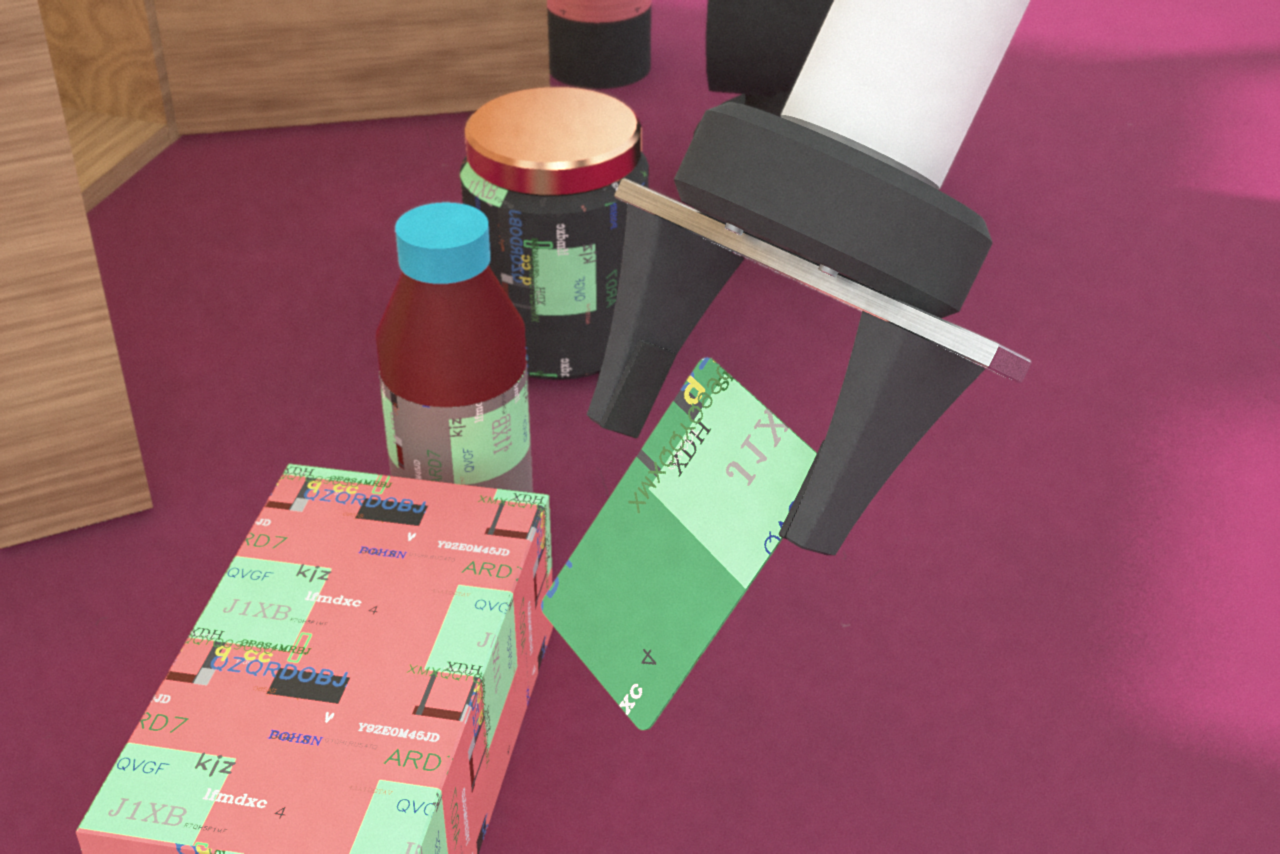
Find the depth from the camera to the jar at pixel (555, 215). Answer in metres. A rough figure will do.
0.65 m
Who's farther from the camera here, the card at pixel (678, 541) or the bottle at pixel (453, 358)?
the bottle
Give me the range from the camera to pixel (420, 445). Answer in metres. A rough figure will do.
0.56 m
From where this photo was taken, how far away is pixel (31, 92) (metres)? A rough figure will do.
0.52 m
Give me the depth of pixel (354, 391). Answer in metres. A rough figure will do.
0.69 m
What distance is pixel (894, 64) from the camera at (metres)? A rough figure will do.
0.39 m
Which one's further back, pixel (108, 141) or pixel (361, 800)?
pixel (108, 141)
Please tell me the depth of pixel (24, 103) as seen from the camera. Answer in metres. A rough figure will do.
0.52 m
